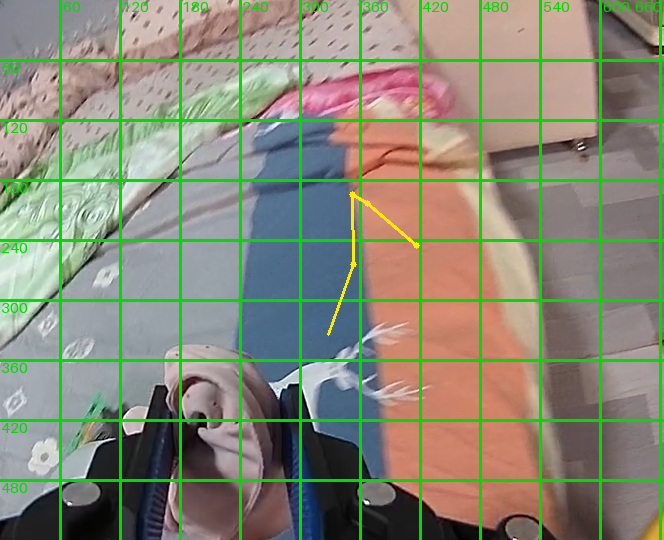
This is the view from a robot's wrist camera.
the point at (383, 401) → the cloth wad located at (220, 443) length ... 26.7 cm.
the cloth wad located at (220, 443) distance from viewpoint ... 10.4 cm.
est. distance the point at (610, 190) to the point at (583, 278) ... 30.5 cm.
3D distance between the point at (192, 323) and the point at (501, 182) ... 100.2 cm.
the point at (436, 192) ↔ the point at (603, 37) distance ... 172.2 cm.
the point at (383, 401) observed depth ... 35.7 cm.
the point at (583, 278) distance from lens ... 97.5 cm.
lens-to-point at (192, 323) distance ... 49.7 cm.
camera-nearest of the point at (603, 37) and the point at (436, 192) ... The point at (436, 192).
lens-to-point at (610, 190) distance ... 111.0 cm.
